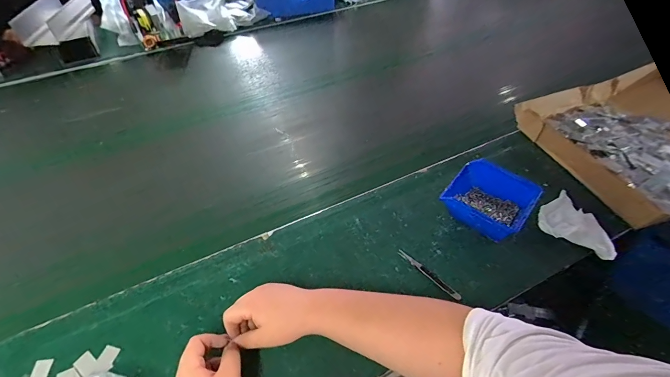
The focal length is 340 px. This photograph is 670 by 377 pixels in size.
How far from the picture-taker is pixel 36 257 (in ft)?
3.53

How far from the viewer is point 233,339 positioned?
45.4 centimetres

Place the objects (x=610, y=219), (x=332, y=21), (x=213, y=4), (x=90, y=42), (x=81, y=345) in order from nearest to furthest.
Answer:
1. (x=81, y=345)
2. (x=610, y=219)
3. (x=90, y=42)
4. (x=213, y=4)
5. (x=332, y=21)

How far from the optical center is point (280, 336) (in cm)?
44.6

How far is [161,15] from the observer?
115.8 centimetres

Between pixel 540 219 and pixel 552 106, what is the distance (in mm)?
402

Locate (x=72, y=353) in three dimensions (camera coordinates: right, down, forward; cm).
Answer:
(-37.1, 23.3, 48.1)

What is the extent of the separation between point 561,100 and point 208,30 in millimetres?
1048

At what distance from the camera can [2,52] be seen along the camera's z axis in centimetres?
95.9

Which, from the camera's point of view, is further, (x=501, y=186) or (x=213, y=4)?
(x=213, y=4)

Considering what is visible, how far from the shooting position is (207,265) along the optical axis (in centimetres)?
56.6

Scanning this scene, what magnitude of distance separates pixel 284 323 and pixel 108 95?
106.5 cm

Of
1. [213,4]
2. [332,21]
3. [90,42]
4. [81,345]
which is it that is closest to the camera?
[81,345]

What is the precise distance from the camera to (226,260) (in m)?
0.57

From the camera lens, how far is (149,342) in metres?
0.49

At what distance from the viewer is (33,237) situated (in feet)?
3.51

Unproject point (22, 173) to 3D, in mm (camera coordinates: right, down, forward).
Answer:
(-957, -45, 1045)

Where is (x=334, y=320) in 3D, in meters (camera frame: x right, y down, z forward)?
(0.000, 0.172, 0.443)

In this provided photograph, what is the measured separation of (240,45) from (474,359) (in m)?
1.16

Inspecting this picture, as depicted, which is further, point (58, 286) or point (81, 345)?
point (58, 286)

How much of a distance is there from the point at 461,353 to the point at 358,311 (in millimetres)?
130

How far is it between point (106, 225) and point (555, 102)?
4.641 ft

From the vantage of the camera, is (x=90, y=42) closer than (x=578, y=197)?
No
